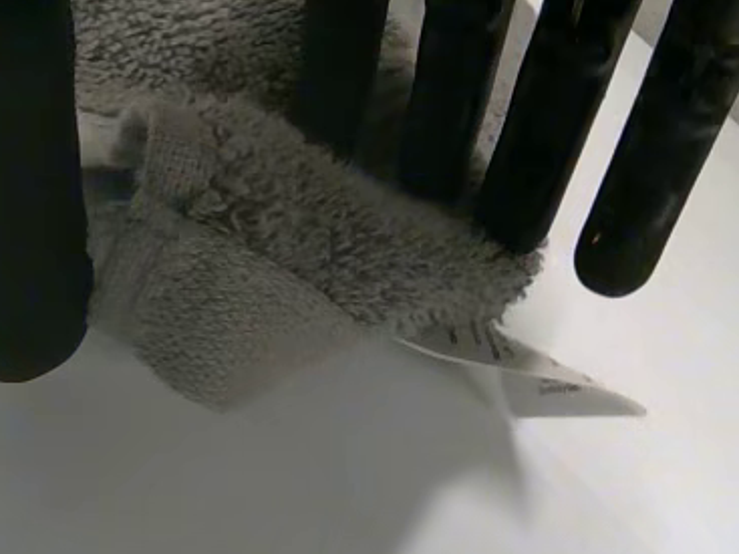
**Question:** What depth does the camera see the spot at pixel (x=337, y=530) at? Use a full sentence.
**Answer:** Along the camera's viewing axis, the spot at pixel (x=337, y=530) is 25.5 cm out.

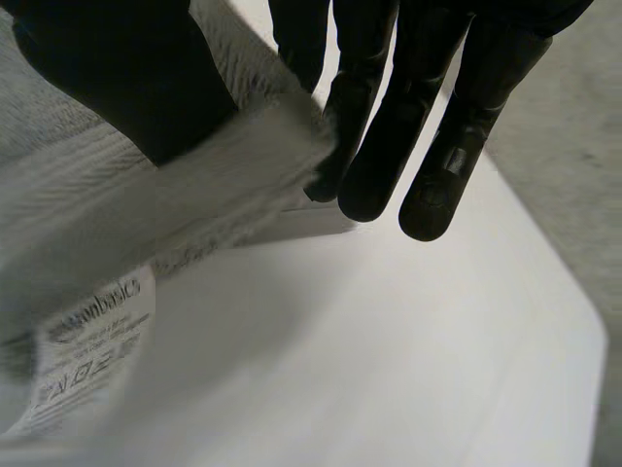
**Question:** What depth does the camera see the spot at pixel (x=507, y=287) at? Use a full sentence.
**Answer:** Along the camera's viewing axis, the spot at pixel (x=507, y=287) is 50.7 cm out.

